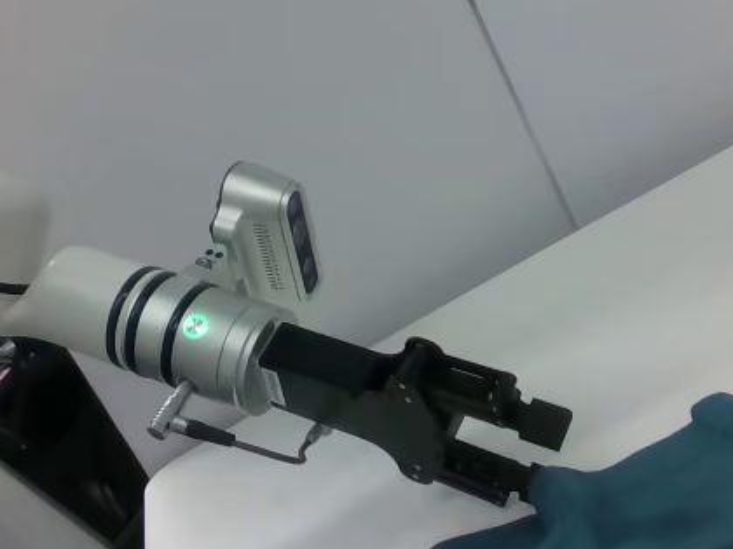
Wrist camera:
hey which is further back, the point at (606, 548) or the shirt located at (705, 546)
point at (606, 548)
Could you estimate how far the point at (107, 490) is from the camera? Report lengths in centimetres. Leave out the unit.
220.8
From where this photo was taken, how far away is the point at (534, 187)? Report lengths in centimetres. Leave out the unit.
93.1
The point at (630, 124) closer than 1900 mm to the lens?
yes
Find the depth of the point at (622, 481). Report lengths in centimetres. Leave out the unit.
52.6
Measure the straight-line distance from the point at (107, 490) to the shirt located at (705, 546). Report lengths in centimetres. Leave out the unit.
194.3
